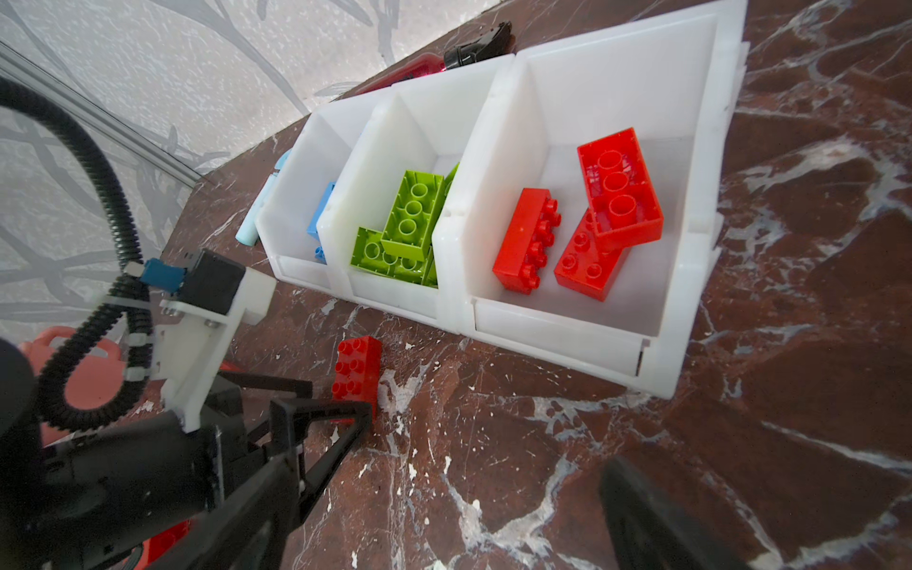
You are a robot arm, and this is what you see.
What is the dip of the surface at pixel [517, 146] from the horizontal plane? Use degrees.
90
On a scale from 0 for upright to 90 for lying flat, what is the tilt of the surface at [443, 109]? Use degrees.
1
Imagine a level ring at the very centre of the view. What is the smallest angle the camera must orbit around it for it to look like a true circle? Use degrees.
37
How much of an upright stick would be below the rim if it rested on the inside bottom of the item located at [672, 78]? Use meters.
0.08
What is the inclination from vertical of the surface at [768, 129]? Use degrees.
90
